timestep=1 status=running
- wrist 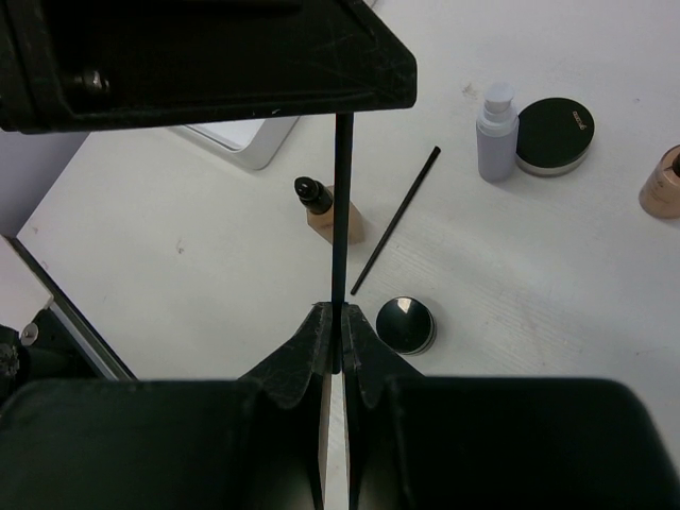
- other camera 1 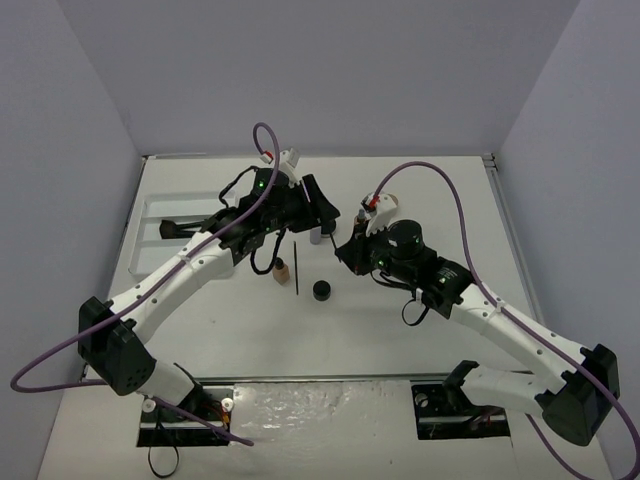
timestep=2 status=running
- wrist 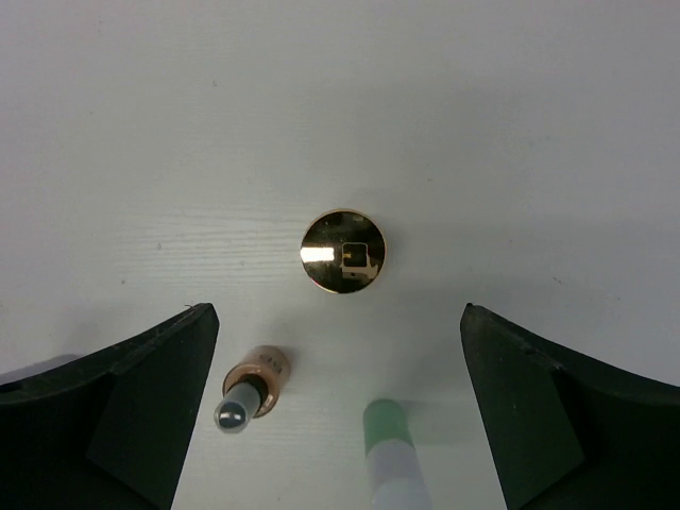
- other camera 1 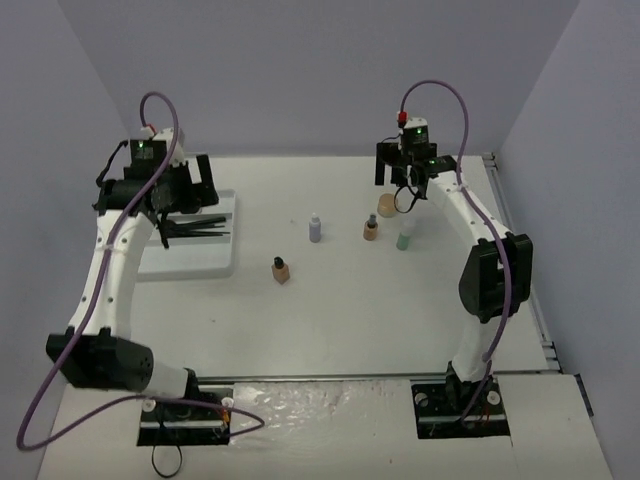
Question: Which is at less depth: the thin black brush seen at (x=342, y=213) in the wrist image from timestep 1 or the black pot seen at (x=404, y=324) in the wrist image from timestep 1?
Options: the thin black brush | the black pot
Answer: the thin black brush

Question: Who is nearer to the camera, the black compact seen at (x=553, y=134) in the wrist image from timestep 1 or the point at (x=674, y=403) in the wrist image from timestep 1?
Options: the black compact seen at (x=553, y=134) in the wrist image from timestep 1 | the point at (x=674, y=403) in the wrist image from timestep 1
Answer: the point at (x=674, y=403) in the wrist image from timestep 1

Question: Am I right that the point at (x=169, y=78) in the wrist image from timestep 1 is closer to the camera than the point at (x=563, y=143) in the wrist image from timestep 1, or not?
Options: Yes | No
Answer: Yes

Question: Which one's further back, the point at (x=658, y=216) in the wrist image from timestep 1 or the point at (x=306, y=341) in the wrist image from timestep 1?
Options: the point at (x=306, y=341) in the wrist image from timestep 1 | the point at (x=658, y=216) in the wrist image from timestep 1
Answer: the point at (x=658, y=216) in the wrist image from timestep 1

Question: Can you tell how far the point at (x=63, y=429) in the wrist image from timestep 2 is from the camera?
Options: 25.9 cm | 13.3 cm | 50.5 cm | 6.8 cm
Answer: 6.8 cm

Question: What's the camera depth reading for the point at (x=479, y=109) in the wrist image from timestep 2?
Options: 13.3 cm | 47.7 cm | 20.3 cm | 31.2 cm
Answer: 31.2 cm

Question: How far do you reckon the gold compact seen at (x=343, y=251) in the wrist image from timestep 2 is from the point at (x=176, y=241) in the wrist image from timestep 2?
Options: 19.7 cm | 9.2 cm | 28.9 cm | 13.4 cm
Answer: 13.4 cm

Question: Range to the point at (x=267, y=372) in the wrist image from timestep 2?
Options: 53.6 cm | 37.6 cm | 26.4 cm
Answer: 26.4 cm

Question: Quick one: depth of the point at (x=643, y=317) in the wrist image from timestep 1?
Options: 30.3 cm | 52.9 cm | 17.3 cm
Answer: 30.3 cm

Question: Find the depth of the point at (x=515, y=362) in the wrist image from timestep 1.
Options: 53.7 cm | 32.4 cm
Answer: 32.4 cm

